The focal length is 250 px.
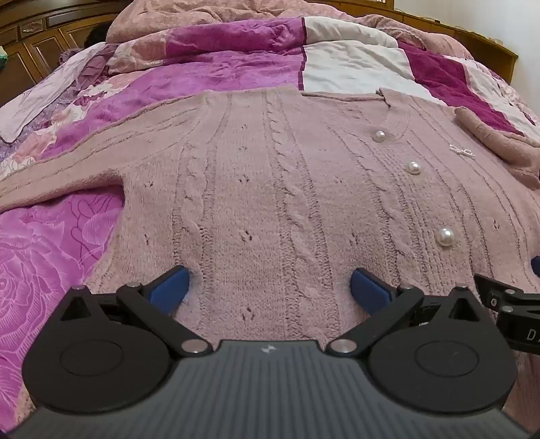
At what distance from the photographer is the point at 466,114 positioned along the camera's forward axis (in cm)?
27.6

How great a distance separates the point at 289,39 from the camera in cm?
58.6

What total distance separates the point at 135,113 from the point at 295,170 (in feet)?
0.790

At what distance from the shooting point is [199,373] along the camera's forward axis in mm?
49

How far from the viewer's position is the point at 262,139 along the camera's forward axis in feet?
0.765

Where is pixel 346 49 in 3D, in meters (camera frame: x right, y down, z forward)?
(0.198, -0.420, 0.536)

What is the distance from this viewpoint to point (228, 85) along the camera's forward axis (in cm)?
40.0

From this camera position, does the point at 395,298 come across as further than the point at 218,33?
No

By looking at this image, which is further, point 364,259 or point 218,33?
point 218,33

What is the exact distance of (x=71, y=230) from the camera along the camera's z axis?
0.150m

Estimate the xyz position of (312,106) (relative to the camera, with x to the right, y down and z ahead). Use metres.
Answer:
(0.055, -0.136, 0.303)

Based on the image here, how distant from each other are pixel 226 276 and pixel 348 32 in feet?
2.402

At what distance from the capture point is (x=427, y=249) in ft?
0.452

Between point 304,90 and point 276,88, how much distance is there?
0.202 feet

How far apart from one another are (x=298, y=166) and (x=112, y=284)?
15.9 centimetres

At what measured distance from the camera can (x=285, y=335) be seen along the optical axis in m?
0.111

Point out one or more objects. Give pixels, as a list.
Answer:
- dark carved wooden cabinet [30, 44]

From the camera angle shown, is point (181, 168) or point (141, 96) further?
point (141, 96)
